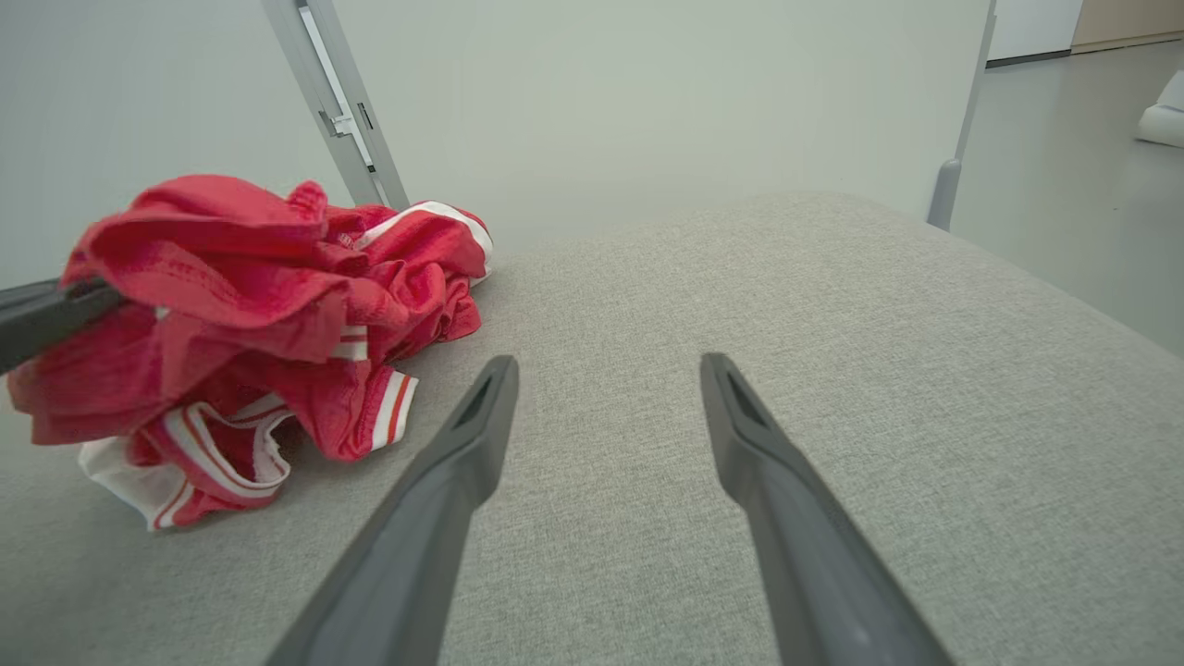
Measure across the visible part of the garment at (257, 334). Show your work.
True size ≈ 14.6 cm
Edges: (98, 222), (402, 436)
Apparent size = √((402 - 98)² + (436 - 222)²) = 372 px
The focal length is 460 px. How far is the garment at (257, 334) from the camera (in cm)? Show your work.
Depth = focal length · true size / apparent size = 460 · 14.6 / 372 = 18.1 cm
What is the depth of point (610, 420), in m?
0.239
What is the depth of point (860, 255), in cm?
34.3
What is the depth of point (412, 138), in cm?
66.6
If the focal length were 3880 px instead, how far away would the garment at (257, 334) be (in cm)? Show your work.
Depth = focal length · true size / apparent size = 3880 · 14.6 / 372 = 152.3 cm
